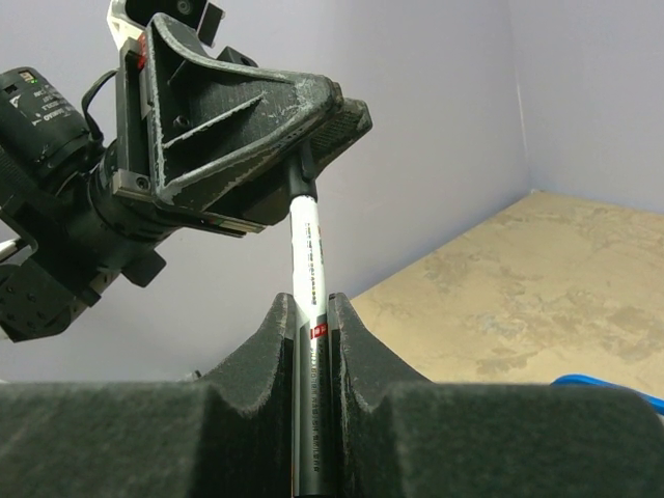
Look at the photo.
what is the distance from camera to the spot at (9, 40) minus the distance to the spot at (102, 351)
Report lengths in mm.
approx. -141mm
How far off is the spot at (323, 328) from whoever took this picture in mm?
approx. 127mm
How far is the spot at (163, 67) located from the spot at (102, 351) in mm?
approx. 561mm
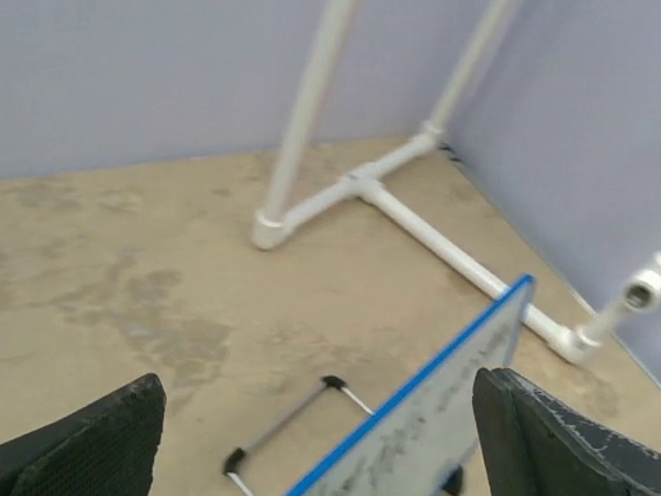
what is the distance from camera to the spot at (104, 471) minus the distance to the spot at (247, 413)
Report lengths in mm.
approx. -455mm
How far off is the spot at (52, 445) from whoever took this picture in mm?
approx. 92mm
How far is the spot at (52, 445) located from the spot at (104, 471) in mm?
approx. 12mm
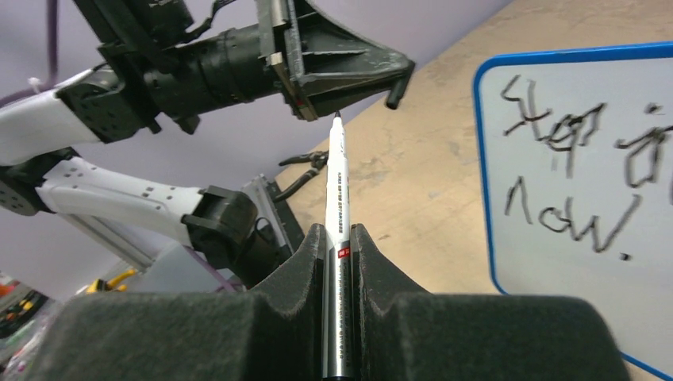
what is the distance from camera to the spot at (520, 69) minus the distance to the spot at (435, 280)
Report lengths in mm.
approx. -177mm
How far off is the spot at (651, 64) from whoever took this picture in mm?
approx. 152mm
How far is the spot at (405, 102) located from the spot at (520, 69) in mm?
approx. 493mm
